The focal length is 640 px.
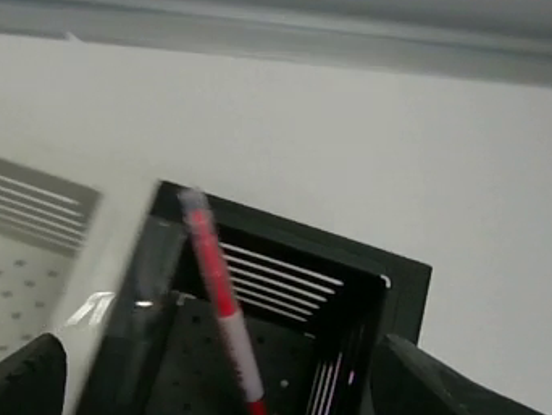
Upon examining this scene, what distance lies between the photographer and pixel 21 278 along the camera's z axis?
308 mm

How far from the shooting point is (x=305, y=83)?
41.5 cm

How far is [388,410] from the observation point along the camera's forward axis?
134 millimetres

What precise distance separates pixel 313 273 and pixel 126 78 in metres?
0.208

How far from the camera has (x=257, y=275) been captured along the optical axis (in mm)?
267

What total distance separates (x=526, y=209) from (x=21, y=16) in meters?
0.347

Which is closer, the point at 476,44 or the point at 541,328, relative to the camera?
the point at 541,328

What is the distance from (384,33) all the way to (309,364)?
255mm

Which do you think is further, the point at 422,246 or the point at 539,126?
the point at 539,126

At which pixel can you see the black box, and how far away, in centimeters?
(388,283), 23.4 centimeters

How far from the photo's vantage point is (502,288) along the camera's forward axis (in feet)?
1.268

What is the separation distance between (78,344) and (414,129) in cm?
27.9

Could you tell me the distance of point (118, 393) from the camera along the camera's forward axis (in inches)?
7.90

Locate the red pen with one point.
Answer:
(221, 297)

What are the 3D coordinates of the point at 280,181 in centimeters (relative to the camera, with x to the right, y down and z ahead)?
(0.2, -1.5, 38.5)

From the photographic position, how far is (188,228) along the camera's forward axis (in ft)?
0.740

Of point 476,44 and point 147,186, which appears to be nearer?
point 147,186

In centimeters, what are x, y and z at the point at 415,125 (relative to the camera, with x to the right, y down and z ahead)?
(8.8, -5.2, 41.8)

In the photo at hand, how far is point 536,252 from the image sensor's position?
401 mm
